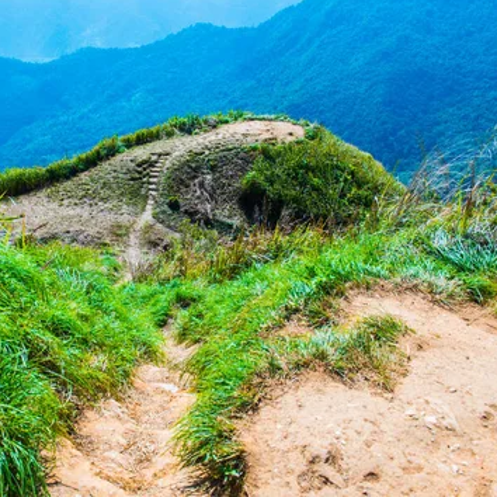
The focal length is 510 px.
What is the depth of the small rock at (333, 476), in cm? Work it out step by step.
Edge pixels: (320, 465), (343, 487)
True size ~ 14.0 cm
Apparent size = sqrt((343 - 320)**2 + (487 - 465)**2) = 32 px
Depth = focal length * true size / apparent size = 510 * 14.0 / 32 = 223.1 cm
